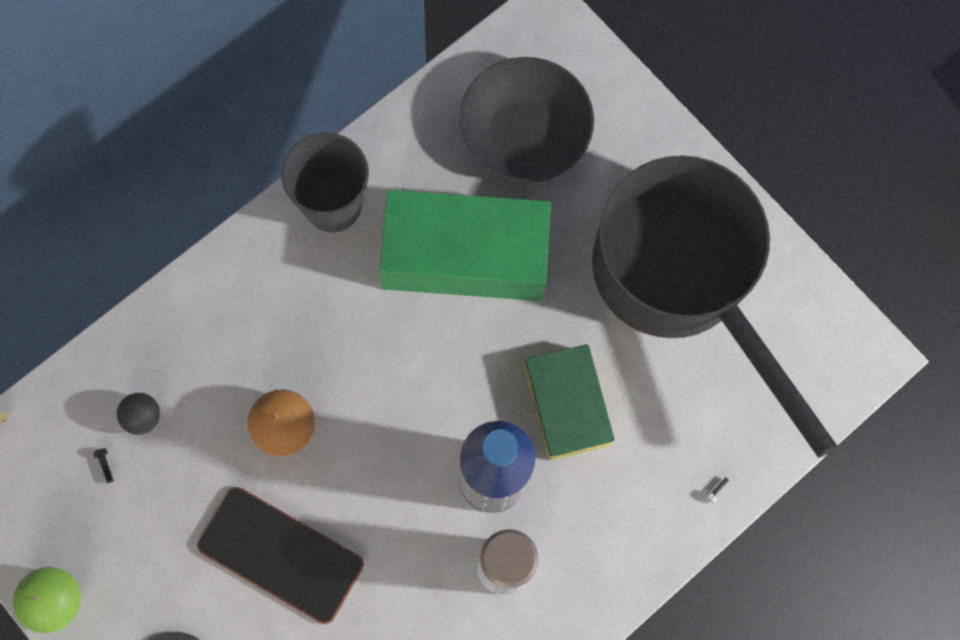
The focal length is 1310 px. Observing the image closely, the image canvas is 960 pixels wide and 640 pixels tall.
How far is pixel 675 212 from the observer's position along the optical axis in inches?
54.98

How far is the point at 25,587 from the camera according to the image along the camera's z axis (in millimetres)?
1235

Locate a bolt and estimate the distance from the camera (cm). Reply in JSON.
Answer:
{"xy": [104, 464], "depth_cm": 130.9}

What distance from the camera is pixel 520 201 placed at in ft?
4.35

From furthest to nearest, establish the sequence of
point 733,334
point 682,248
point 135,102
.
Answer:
point 135,102, point 682,248, point 733,334

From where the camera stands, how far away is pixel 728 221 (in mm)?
1395

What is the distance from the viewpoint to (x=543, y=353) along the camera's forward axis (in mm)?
1359

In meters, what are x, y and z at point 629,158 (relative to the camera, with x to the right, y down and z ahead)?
(0.162, -0.175, 1.415)

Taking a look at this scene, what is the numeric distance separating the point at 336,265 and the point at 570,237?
250 millimetres

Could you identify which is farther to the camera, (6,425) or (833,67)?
(833,67)

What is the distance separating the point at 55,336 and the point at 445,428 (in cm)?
88.0

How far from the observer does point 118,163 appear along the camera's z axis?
1674 millimetres

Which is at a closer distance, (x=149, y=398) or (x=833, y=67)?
(x=149, y=398)

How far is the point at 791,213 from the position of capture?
2.34m

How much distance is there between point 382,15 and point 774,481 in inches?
36.53

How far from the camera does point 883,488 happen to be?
2217 mm

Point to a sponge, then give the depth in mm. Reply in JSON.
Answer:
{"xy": [568, 402], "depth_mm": 1313}

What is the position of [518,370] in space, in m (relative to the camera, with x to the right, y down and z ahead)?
(0.040, 0.052, 1.354)

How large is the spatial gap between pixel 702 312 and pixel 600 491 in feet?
0.71
